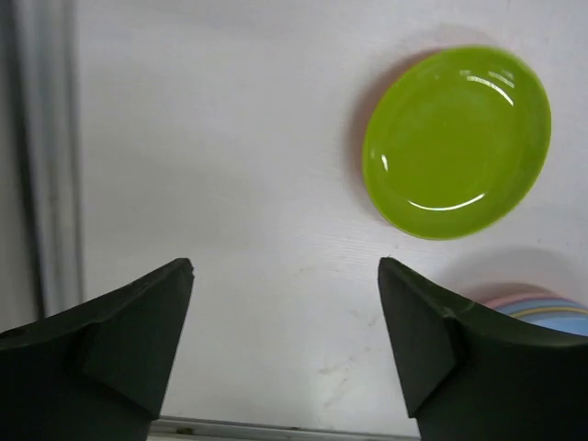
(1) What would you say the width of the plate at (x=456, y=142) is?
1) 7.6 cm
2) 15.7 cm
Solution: 2)
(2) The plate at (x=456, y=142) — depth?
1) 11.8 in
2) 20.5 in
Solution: 1)
